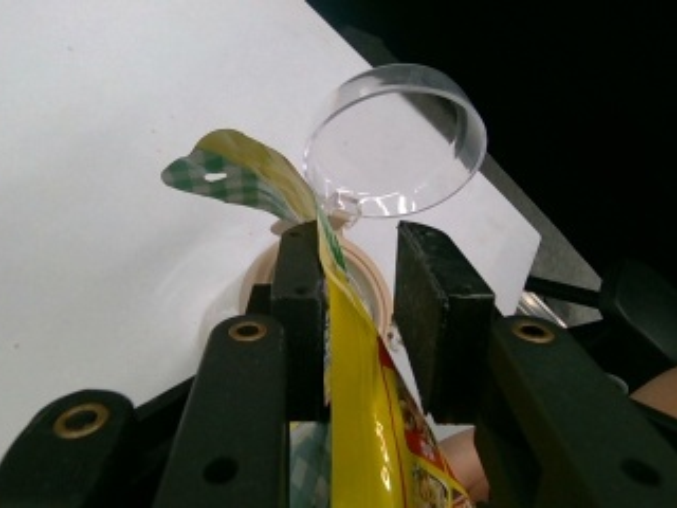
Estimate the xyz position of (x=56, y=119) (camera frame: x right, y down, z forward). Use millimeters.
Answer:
(-176, -84, 277)

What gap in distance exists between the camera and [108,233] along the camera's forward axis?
0.27 m

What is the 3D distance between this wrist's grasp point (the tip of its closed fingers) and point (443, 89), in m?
0.10

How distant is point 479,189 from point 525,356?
1.380 feet

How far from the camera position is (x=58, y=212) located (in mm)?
259

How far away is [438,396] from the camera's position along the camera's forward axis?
3.29 inches

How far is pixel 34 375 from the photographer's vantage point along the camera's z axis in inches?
8.93

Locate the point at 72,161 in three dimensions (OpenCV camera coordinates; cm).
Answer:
(-16.3, -5.7, 27.3)

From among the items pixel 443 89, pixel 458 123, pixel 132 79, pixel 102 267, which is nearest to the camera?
pixel 443 89

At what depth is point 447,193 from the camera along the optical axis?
0.741 ft

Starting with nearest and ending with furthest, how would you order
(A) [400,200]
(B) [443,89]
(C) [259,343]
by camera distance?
(C) [259,343] < (B) [443,89] < (A) [400,200]

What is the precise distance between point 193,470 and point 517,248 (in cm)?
46.0

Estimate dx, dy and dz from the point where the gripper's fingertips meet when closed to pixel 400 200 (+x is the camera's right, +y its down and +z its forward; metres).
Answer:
(0.027, -0.029, 0.121)

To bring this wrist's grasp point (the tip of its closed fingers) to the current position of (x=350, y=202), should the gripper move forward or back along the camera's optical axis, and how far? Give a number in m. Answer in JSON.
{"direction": "forward", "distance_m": 0.120}

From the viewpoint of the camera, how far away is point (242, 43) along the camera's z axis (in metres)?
0.38

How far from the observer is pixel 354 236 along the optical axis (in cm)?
36.7

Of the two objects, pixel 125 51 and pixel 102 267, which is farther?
pixel 125 51

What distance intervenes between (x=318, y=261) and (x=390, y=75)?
4.51 inches

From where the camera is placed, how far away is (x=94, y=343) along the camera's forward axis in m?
0.25

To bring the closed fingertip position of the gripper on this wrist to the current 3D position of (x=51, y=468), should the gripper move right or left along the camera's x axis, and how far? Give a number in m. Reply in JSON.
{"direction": "left", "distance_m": 0.036}

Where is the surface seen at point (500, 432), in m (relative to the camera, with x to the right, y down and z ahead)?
(0.026, 0.029, 0.075)

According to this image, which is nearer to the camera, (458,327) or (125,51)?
(458,327)

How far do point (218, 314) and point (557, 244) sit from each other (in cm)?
144.5

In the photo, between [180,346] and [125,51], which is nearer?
[180,346]

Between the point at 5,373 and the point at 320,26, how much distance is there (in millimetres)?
380

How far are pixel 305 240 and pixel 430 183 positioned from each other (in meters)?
0.14

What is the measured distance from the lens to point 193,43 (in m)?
0.35
